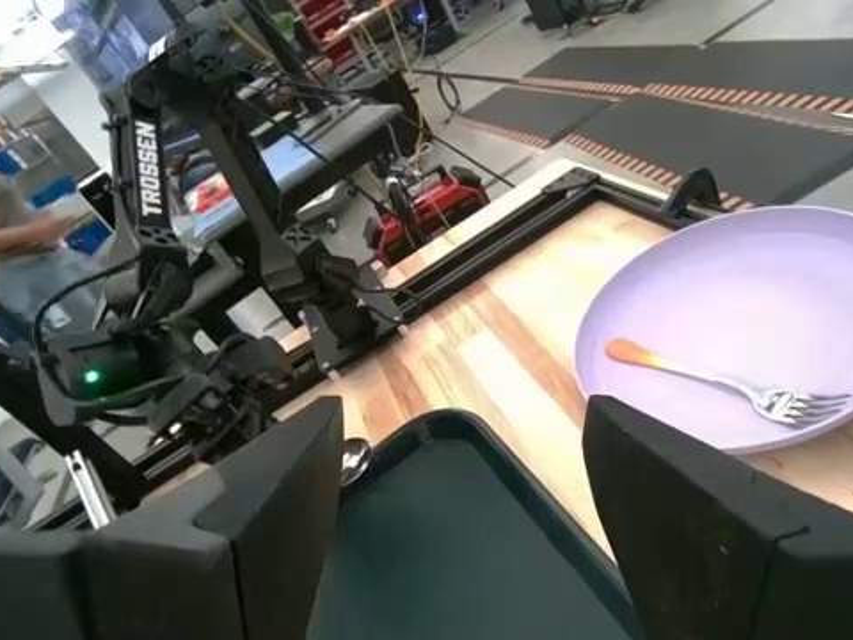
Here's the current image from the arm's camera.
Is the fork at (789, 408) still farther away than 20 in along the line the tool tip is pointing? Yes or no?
No.
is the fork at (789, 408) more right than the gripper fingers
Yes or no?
Yes.
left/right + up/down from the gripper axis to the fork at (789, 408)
10.1 in to the right, then 5.4 in down.
